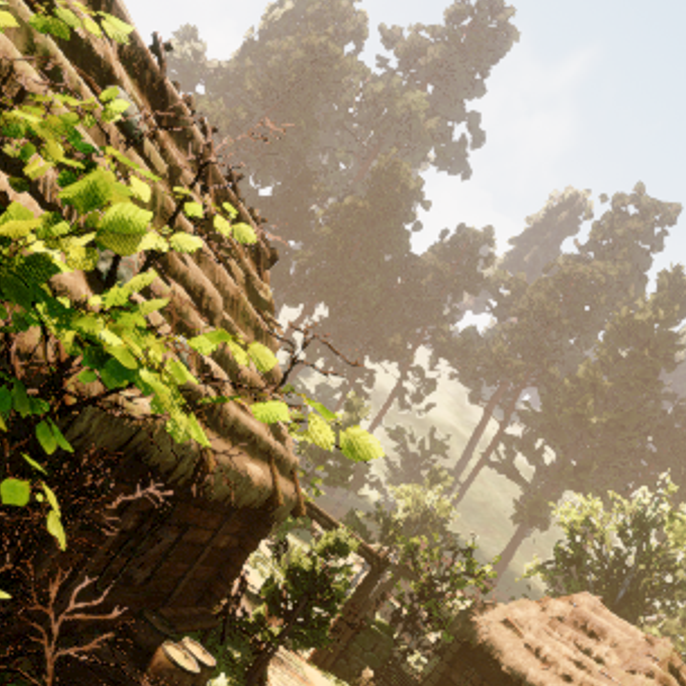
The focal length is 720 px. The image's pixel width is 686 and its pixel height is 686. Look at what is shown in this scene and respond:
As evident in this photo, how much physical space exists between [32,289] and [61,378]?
294 cm

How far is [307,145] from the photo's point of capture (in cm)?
6655

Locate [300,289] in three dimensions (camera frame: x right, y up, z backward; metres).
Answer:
(-3.99, 4.76, -61.80)

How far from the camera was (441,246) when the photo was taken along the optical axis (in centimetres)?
7211

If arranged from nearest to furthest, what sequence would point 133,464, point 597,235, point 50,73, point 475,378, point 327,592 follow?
point 50,73 < point 133,464 < point 327,592 < point 475,378 < point 597,235

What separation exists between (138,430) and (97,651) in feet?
10.5

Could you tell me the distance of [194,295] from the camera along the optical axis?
37.0 feet

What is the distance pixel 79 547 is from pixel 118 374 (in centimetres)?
823

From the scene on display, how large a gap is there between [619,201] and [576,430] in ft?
94.8

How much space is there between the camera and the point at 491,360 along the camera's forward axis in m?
68.8

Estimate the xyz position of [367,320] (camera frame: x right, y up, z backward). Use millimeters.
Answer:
(1817, 2116, -64292)

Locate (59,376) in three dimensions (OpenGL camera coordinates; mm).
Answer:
(-1849, -213, -4480)

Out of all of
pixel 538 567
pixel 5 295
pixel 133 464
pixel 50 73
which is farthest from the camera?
pixel 538 567

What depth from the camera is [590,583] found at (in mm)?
35031

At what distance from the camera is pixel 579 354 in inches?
3186

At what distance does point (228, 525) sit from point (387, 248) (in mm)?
53663

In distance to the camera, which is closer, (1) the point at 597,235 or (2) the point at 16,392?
(2) the point at 16,392

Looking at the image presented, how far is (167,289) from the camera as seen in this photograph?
9.59m

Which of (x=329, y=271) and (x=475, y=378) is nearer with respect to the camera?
(x=329, y=271)

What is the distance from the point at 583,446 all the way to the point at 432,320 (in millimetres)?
18758

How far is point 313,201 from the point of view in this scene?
7294 centimetres

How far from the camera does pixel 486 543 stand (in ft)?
265

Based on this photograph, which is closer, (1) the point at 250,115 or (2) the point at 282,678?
(2) the point at 282,678
